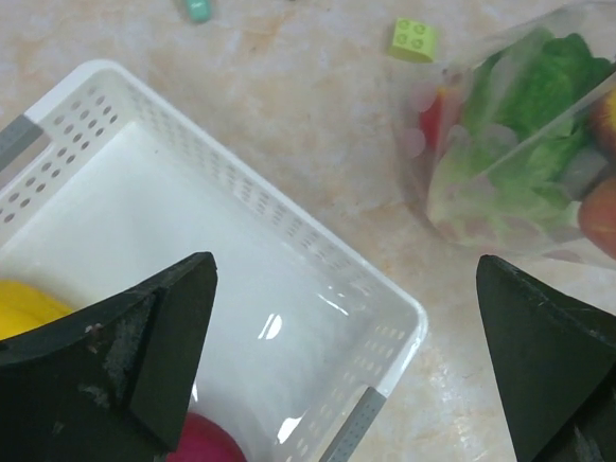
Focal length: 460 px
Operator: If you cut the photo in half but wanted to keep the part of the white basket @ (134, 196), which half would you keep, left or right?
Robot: left
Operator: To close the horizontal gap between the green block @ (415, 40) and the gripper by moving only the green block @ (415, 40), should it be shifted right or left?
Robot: left
